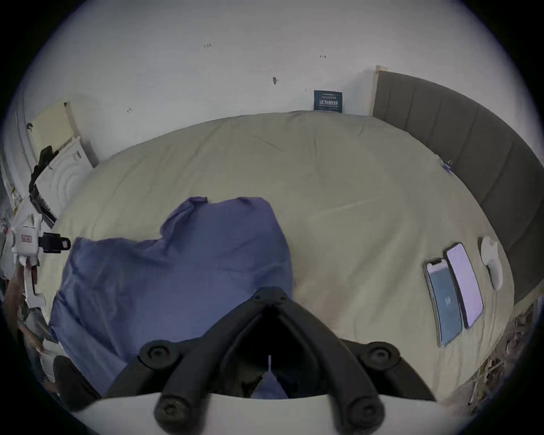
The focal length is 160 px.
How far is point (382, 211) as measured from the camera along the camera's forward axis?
9.48 inches

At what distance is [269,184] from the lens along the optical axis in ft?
1.000

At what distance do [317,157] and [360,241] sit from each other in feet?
0.764

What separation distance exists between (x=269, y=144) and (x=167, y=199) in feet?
0.984

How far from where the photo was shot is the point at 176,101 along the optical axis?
2.238 ft

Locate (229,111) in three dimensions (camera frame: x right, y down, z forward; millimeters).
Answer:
(-246, -615, 784)

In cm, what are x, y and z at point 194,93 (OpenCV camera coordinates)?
(-44.4, -71.2, 66.9)

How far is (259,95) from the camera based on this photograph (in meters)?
0.727

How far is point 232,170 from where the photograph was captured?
0.347 metres

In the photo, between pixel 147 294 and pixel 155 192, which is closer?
pixel 147 294

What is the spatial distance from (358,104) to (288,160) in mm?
847

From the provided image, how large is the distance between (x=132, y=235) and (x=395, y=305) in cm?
46.1

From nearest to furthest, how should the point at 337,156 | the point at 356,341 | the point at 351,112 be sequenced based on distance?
the point at 356,341 < the point at 337,156 < the point at 351,112

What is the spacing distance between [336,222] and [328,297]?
0.115m

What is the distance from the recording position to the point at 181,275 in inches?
7.23

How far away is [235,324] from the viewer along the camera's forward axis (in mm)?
62

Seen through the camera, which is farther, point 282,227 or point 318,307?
point 282,227

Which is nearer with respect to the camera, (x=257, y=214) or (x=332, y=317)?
(x=332, y=317)

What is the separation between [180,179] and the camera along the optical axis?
349 millimetres

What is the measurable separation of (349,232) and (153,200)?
40.5 cm

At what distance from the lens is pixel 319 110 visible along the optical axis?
2.525 feet

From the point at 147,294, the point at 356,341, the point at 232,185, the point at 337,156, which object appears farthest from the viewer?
the point at 337,156

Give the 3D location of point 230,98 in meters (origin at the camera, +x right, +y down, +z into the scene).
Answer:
(-0.232, -0.669, 0.729)
